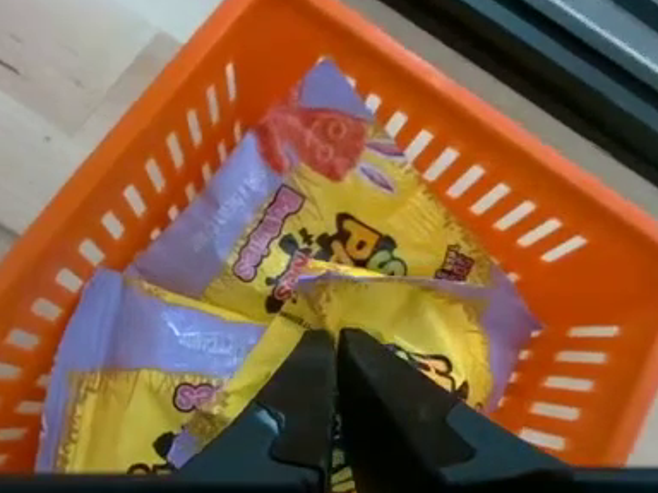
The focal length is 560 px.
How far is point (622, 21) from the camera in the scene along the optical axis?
1.348 metres

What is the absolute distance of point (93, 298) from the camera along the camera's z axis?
0.359 feet

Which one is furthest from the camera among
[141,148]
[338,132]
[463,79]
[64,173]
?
[463,79]

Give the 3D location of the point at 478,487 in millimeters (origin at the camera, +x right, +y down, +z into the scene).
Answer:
(13, 21, 49)

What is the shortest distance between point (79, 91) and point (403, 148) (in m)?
0.096

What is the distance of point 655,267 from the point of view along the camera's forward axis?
120 millimetres

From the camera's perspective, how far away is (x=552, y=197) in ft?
0.407

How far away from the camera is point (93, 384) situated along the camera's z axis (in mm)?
106

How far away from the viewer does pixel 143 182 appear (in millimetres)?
112

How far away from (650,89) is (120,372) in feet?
0.571

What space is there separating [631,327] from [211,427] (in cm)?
9.0

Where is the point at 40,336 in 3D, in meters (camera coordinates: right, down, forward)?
(-0.057, 0.018, 0.106)

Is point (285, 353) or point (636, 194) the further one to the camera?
point (636, 194)

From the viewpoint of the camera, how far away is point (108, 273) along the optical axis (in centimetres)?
11.2

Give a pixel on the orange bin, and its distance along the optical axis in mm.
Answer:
(614, 243), 123 mm

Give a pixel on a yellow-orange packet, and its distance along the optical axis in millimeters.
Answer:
[410,331], 127 millimeters

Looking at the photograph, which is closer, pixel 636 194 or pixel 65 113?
pixel 65 113

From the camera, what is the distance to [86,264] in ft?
0.353

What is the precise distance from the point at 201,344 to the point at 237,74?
59mm
